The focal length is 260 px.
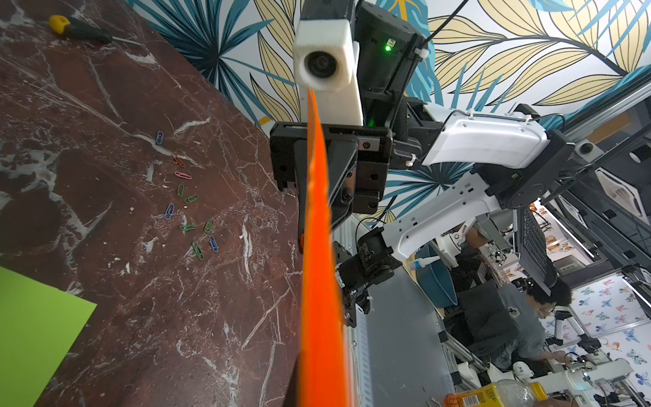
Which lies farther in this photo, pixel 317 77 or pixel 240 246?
pixel 240 246

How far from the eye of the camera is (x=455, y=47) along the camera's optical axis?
63.4 cm

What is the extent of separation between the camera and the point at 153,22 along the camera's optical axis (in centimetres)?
61.9

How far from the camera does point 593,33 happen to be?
2.024 ft

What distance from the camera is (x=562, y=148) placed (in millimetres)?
368

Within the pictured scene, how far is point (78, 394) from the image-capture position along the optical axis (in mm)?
209

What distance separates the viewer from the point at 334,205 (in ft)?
0.706

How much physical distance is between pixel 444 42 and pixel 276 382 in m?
0.722

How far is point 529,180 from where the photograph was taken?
40.3 centimetres

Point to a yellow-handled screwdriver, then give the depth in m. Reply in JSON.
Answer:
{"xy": [77, 31], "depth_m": 0.393}

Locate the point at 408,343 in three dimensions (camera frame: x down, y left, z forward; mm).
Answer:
(342, -214, 691)

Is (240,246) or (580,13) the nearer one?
(240,246)

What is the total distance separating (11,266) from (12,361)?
0.077 meters

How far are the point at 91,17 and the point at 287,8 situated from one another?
1.231 feet

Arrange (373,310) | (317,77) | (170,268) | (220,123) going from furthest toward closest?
(373,310) > (220,123) > (170,268) > (317,77)

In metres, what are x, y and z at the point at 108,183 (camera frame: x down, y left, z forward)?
(-0.024, 0.279, 0.323)

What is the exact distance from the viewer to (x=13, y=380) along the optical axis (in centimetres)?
18.6

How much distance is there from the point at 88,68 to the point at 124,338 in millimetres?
390
